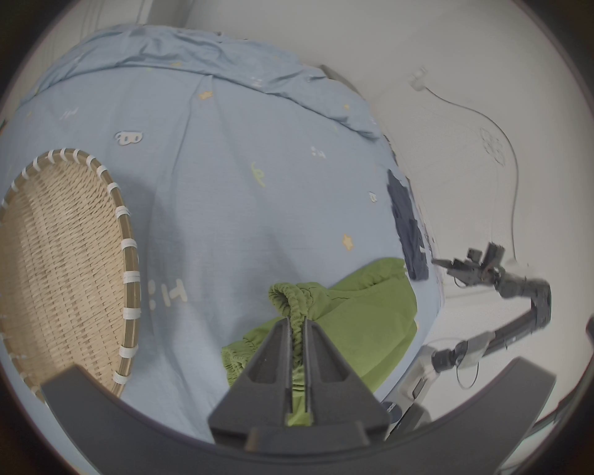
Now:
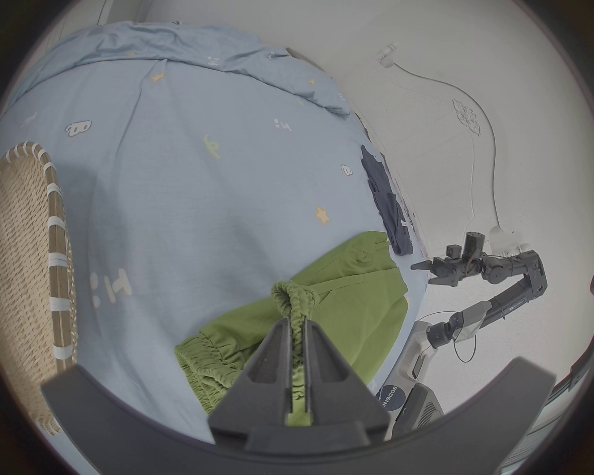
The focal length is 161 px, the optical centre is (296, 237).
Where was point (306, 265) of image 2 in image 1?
[330, 286]
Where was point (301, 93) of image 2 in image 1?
[336, 117]
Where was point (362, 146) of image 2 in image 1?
[389, 170]
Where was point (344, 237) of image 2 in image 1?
[365, 262]
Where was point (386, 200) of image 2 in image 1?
[407, 226]
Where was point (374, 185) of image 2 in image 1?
[397, 211]
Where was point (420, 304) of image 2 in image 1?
[429, 329]
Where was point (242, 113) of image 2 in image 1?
[283, 140]
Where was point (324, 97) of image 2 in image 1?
[357, 121]
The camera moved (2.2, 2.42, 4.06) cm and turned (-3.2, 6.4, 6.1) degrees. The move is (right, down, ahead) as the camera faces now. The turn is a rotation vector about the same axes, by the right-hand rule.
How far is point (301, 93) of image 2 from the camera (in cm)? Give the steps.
Match in image 1: (336, 117)
Lens distortion: too large to triangulate
Depth ≈ 45.8 cm
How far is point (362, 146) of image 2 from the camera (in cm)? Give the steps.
Match in image 1: (389, 170)
Lens distortion: too large to triangulate
Depth ≈ 65.0 cm
